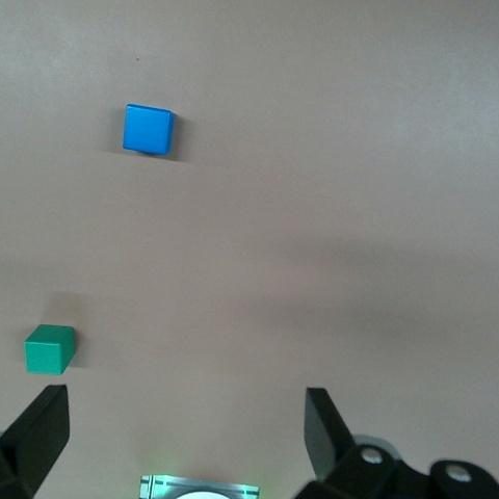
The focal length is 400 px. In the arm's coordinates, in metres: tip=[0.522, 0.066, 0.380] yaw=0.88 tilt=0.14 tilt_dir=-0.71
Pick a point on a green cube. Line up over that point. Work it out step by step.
Green cube: pixel (50, 345)
Spot straight below the gripper: (207, 222)
Offset right in the picture ≈ -0.212 m
Offset up in the picture ≈ -0.156 m
Picture right, in the arm's axes = (cos(yaw), sin(yaw)) = (cos(0.88), sin(0.88)) = (0.637, 0.771)
Picture up, in the arm's axes = (-sin(yaw), cos(yaw)) = (-0.771, 0.637)
Move = offset right * picture right + offset up * picture up = -0.212 * (0.637, 0.771) + (-0.156) * (-0.771, 0.637) = (-0.015, -0.263) m
Target = tip + move = (0.522, 0.066) + (-0.015, -0.263) = (0.507, -0.197) m
Length of the move = sqrt((-0.015)^2 + (-0.263)^2) = 0.263 m
Lined up to begin with (within 0.02 m)? 0.263 >= 0.02, so no
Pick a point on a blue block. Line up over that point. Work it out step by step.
Blue block: pixel (149, 125)
Spot straight below the gripper: (207, 222)
Offset right in the picture ≈ -0.063 m
Offset up in the picture ≈ 0.123 m
Picture right, in the arm's axes = (cos(yaw), sin(yaw)) = (cos(0.88), sin(0.88)) = (0.637, 0.771)
Picture up, in the arm's axes = (-sin(yaw), cos(yaw)) = (-0.771, 0.637)
Move = offset right * picture right + offset up * picture up = -0.063 * (0.637, 0.771) + 0.123 * (-0.771, 0.637) = (-0.135, 0.030) m
Target = tip + move = (0.522, 0.066) + (-0.135, 0.030) = (0.387, 0.096) m
Length of the move = sqrt((-0.135)^2 + 0.030^2) = 0.138 m
Lined up to begin with (within 0.02 m)? 0.138 >= 0.02, so no
